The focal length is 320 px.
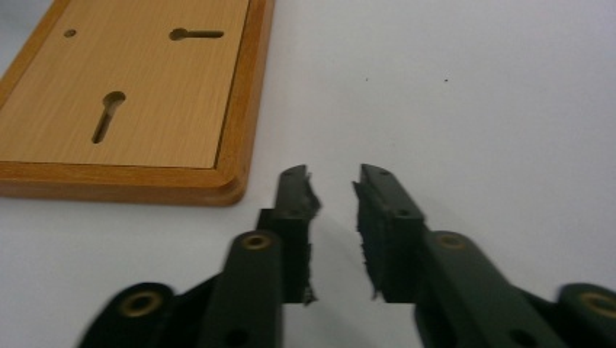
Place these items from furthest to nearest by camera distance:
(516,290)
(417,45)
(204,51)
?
(417,45)
(204,51)
(516,290)

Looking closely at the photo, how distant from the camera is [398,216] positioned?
7.4cm

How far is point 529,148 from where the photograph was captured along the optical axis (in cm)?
15.1

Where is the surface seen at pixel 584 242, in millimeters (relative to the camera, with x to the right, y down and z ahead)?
(116, 29, 131)

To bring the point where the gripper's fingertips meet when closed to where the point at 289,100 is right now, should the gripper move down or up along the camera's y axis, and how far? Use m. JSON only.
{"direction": "up", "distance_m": 0.045}

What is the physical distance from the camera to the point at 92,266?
0.129m

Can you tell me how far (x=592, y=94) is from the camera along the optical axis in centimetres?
16.6

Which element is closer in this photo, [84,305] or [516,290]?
[516,290]

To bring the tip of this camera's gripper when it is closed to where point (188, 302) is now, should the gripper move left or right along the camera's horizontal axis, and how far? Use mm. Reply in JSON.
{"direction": "left", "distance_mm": 32}

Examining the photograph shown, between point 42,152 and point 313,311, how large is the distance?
127 millimetres

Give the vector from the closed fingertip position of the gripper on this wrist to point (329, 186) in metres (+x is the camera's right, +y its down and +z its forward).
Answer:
(0.001, -0.001, 0.031)

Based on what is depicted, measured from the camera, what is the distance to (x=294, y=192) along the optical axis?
0.089 m

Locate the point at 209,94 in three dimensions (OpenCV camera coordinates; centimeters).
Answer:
(-4.4, -3.5, 14.1)

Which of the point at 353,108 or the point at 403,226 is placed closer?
the point at 403,226

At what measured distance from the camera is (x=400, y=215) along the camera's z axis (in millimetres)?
76

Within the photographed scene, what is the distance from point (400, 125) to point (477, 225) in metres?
0.058

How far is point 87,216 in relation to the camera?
0.139 meters

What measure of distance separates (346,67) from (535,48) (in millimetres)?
111

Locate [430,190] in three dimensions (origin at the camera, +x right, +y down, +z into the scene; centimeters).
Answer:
(5.5, 0.8, 14.2)

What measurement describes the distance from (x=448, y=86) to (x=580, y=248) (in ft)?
0.313

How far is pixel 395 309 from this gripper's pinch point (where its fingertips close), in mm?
52

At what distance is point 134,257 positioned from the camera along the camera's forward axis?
0.428ft

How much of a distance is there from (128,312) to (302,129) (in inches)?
4.58

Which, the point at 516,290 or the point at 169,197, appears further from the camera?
the point at 169,197

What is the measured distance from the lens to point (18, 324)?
0.120 m

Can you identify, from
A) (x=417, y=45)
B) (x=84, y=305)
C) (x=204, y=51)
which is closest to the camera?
(x=84, y=305)

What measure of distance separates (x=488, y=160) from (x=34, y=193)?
20.6cm
